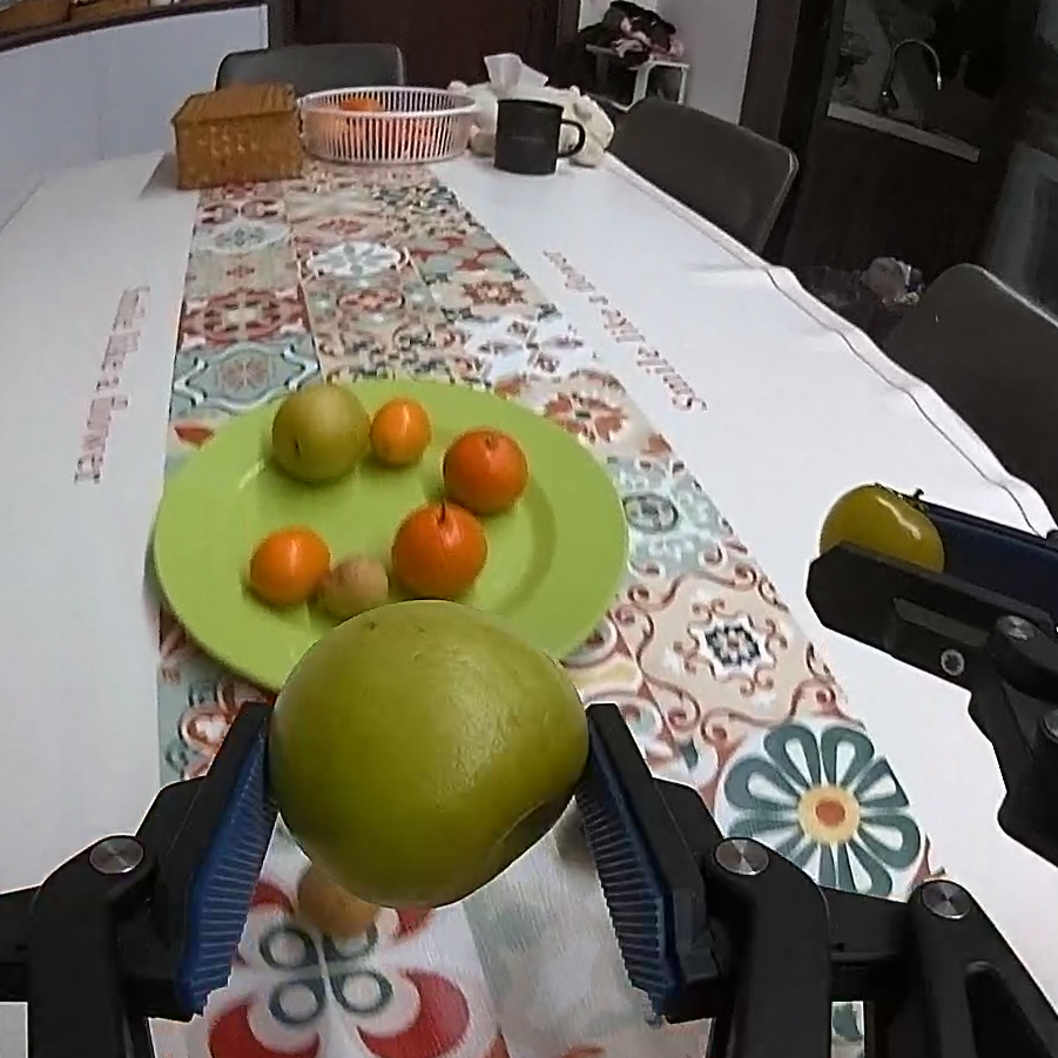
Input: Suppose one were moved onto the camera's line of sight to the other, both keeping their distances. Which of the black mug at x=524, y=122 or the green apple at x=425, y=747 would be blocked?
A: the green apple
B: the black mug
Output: B
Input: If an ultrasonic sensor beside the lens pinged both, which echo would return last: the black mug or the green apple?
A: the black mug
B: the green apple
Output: A
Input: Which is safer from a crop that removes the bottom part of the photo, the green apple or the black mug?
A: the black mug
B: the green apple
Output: A
